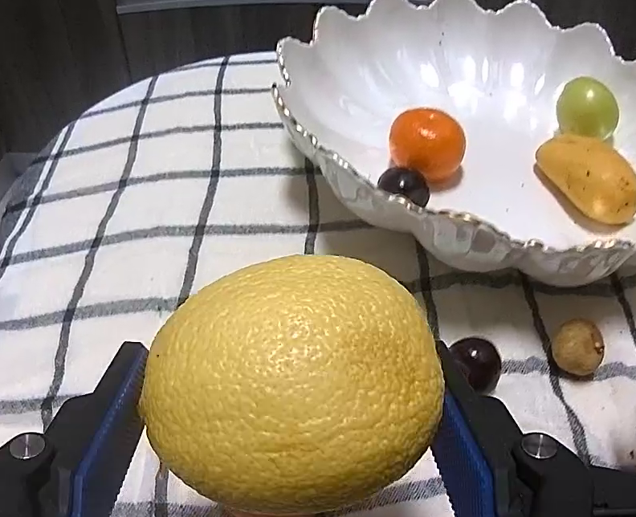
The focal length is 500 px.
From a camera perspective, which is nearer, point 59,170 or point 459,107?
point 59,170

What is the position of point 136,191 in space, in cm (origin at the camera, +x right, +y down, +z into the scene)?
(-11.5, -4.2, 29.5)

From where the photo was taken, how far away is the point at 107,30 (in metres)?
0.780

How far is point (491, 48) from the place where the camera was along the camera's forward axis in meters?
0.363

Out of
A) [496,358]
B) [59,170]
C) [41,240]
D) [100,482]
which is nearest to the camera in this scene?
[100,482]

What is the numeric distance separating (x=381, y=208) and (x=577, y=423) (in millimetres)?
133

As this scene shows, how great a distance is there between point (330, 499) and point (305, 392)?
2.0 centimetres

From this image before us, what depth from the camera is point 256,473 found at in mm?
73

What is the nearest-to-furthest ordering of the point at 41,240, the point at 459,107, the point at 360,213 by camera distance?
the point at 360,213
the point at 41,240
the point at 459,107

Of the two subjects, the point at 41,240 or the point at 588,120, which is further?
the point at 588,120

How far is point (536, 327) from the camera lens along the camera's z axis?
0.229m

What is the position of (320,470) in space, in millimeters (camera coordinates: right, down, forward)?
(1, 33, 73)

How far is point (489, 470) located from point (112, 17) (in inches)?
36.28

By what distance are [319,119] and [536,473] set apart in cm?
25.2

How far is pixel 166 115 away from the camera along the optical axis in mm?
358

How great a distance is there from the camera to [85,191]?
296mm

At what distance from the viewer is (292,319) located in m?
0.083

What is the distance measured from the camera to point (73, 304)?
0.767 ft

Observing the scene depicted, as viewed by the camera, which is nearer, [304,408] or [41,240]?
[304,408]

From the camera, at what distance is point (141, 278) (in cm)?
24.8

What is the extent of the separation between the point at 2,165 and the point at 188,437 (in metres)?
1.188

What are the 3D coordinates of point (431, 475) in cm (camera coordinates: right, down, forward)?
(4.6, 8.6, 18.0)

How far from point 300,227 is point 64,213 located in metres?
0.150
